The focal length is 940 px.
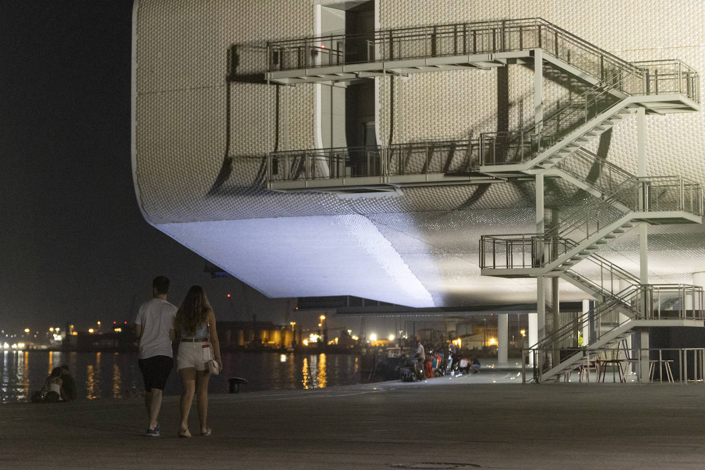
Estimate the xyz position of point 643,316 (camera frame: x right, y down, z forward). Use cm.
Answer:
(742, 209, 2403)

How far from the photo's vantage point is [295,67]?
27.6 m

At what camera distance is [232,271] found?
1489 inches

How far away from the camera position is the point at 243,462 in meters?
7.11

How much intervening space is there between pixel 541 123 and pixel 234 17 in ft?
32.9

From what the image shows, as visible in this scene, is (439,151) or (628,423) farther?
(439,151)

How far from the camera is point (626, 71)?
80.8ft

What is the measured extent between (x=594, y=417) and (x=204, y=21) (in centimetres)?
2092

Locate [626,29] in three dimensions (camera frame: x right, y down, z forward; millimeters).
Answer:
(7310, -5487, 25125)

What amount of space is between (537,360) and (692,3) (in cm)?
1022

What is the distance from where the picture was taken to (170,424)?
1066 centimetres

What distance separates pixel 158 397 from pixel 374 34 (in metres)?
19.9

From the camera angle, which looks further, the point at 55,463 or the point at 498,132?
the point at 498,132

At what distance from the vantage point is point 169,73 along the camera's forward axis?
96.2 ft

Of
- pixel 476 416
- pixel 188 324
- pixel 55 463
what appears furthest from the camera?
pixel 476 416

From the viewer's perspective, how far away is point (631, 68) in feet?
80.2

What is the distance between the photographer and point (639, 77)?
80.5 ft

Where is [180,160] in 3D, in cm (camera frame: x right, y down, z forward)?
(-533, -232, 2922)

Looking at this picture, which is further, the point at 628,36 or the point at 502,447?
the point at 628,36

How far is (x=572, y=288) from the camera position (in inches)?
1615

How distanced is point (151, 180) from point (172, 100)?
8.66ft

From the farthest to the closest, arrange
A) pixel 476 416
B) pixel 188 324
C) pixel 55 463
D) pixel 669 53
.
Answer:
pixel 669 53 > pixel 476 416 > pixel 188 324 > pixel 55 463

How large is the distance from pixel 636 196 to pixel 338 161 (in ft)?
27.9
